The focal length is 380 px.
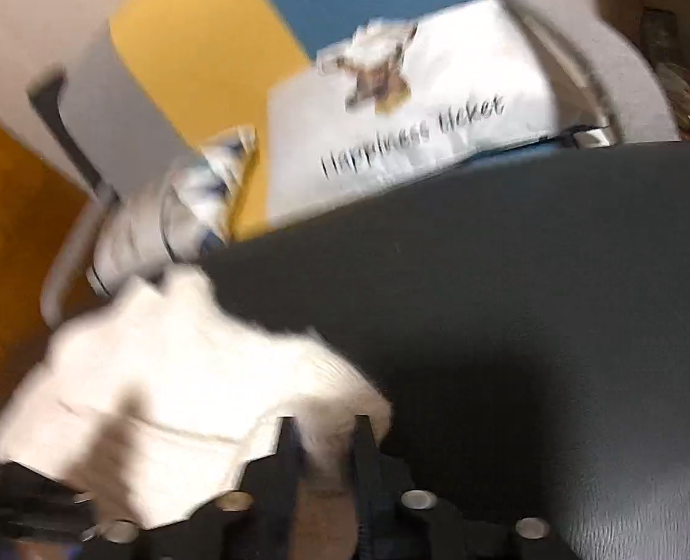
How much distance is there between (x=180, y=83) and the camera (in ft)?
2.45

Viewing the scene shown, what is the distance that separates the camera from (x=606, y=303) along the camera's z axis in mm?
150

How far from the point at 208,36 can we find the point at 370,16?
1.130 feet

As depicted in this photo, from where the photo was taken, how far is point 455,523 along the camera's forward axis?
64 mm

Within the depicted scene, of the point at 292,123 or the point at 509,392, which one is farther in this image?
the point at 292,123

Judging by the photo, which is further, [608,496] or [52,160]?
[52,160]

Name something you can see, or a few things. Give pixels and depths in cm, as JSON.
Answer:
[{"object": "patterned cushion", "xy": [210, 182], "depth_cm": 72.7}, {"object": "sweater", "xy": [179, 377], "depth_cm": 24.4}]

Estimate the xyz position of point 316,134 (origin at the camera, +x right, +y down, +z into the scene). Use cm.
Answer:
(-4.3, -23.7, 57.3)

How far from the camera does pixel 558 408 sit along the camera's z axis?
0.14 meters

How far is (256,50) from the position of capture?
0.68 metres

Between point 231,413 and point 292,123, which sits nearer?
point 231,413

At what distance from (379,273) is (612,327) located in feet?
0.46

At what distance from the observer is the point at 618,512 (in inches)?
3.86

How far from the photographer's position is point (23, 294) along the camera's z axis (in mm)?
1078

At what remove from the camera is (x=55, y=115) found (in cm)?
89.4

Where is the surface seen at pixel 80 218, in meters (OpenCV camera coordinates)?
(-1.178, -0.325, 1.377)

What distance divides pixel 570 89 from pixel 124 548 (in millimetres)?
587

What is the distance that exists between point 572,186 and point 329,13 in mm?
635
